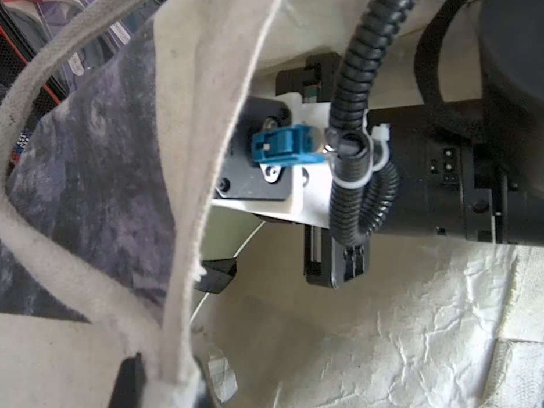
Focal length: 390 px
Need depth of the spot at pixel (153,371) from the camera. -> 7.8 cm
I want to know how far the spot at pixel (174,385) is from the camera. -> 7.6 cm
Can you estimate how far the spot at pixel (292,157) is from the spot at pixel (174,385)? -> 8.8 cm
Compare the spot at pixel (181,226) with the spot at pixel (499,65): which one is closer to the camera? -> The spot at pixel (181,226)
